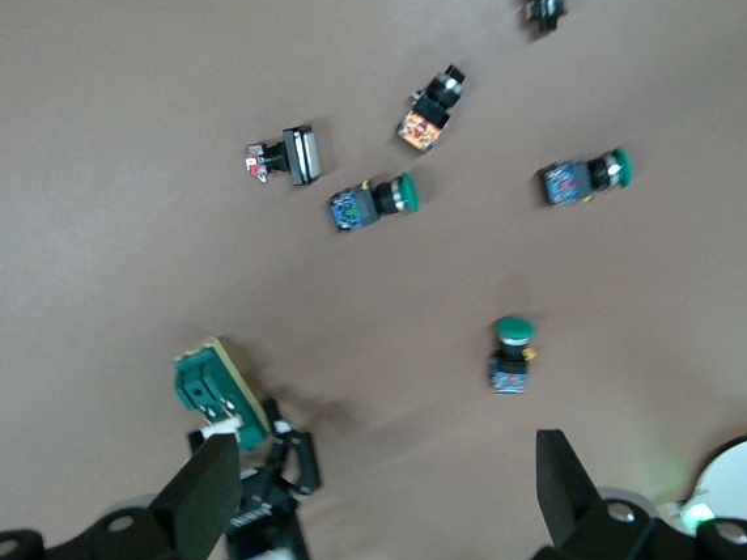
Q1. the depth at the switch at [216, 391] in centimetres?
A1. about 49.9 cm

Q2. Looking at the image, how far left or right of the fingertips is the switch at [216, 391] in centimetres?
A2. 18.9 cm left

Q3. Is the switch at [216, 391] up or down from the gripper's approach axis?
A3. down

